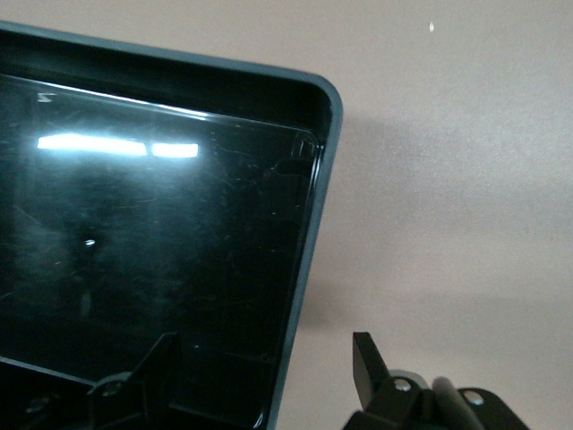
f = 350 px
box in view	True.
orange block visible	False.
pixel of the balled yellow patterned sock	Balled yellow patterned sock not found.
